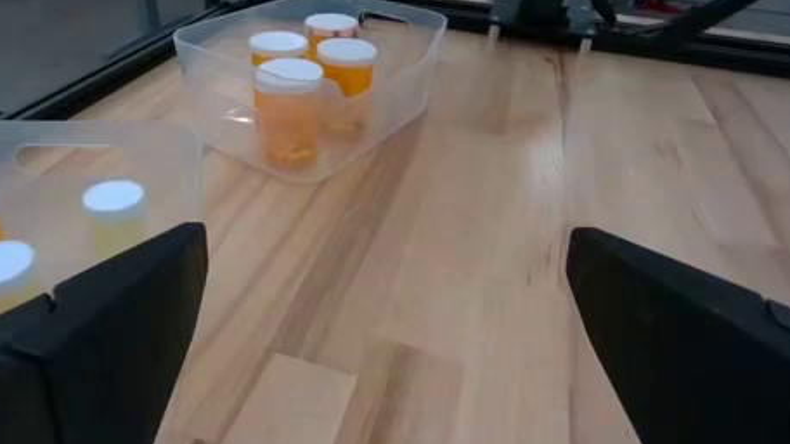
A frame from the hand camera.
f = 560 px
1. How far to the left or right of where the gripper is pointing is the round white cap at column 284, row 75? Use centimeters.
It's 5.4 centimeters left.
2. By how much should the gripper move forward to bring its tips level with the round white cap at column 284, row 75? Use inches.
10.9 inches ahead.
